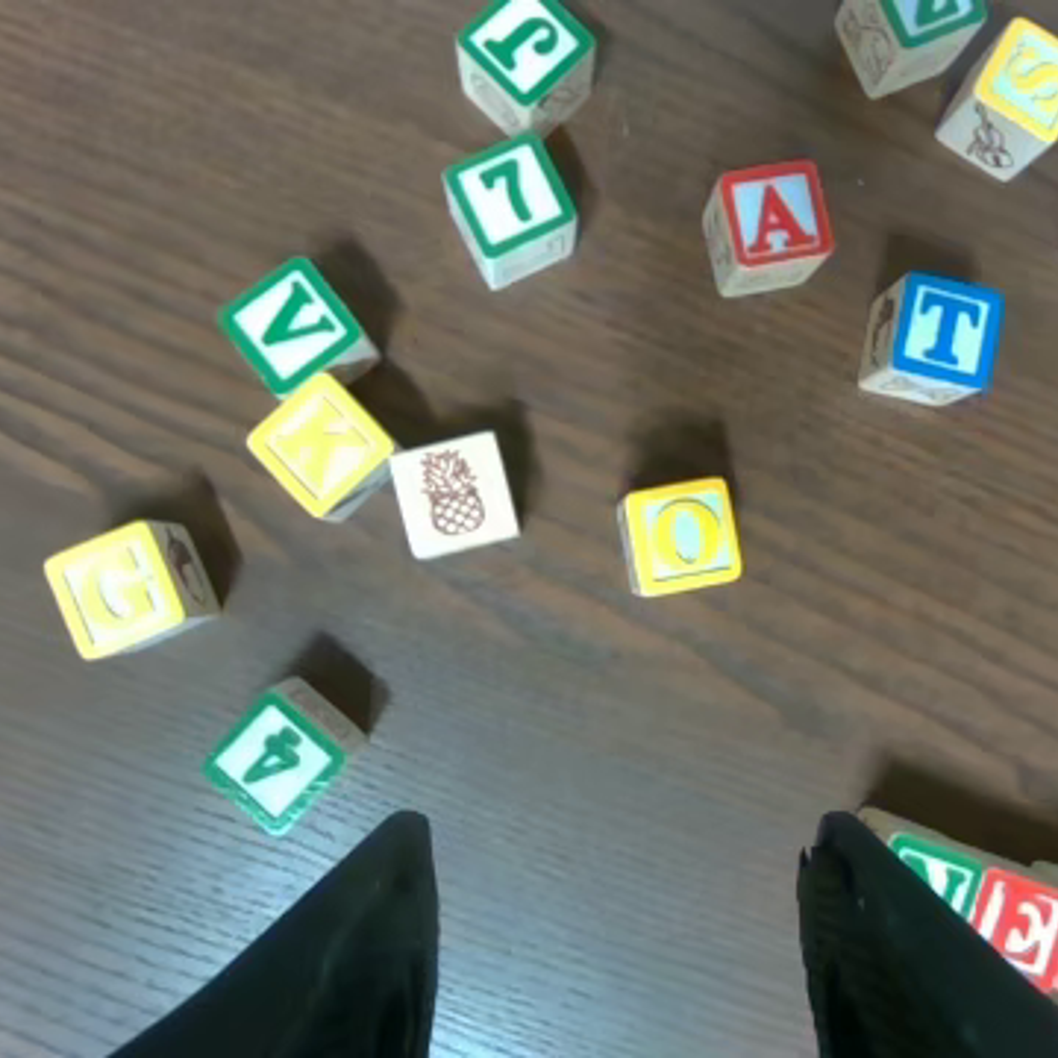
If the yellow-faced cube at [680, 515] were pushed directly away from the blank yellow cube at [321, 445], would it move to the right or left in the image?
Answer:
right
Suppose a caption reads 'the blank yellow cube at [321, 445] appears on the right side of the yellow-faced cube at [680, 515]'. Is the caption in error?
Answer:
yes
